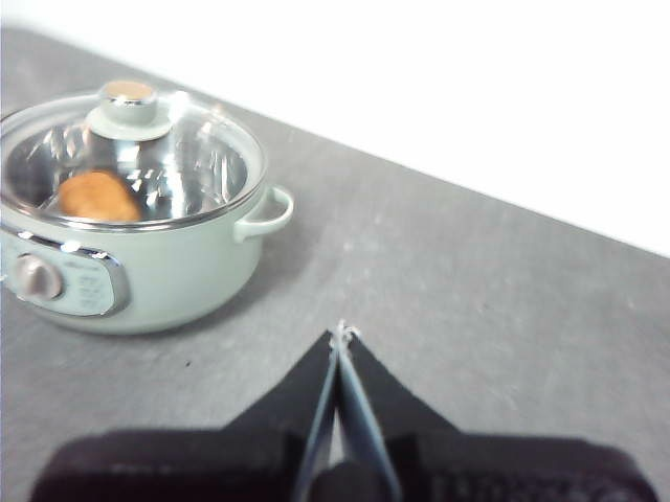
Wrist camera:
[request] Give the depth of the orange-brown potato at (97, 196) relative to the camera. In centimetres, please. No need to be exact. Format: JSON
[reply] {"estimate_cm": 42}
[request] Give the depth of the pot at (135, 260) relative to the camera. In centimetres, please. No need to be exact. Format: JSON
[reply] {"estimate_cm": 37}
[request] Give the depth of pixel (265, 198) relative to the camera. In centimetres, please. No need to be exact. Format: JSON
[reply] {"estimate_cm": 44}
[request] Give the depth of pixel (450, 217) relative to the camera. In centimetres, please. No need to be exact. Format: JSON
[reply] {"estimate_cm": 70}
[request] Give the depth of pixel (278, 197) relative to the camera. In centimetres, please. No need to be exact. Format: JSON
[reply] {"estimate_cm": 45}
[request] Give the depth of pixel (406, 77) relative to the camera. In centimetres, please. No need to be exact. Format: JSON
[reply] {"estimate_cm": 72}
